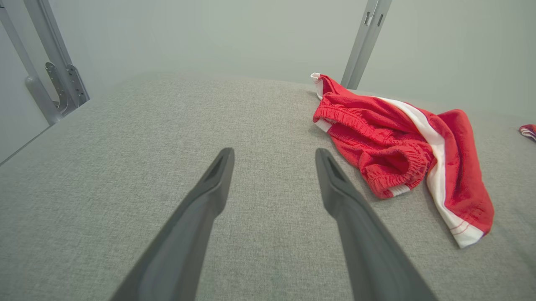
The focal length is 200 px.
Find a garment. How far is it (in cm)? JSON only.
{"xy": [399, 151], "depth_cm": 19.0}
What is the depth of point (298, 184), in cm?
21.2
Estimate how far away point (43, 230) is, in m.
0.155
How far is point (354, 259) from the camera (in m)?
0.064
